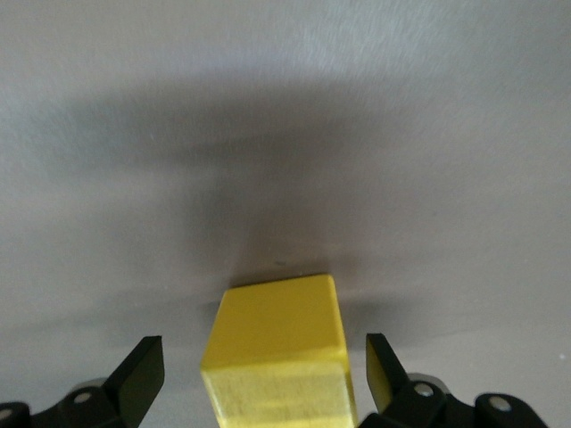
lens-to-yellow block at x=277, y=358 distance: 11 cm
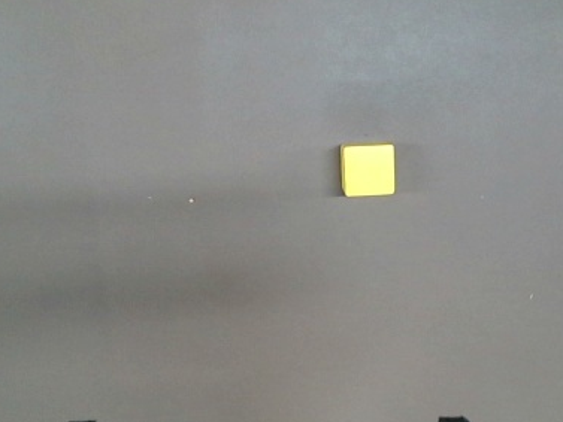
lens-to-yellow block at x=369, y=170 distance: 57 cm
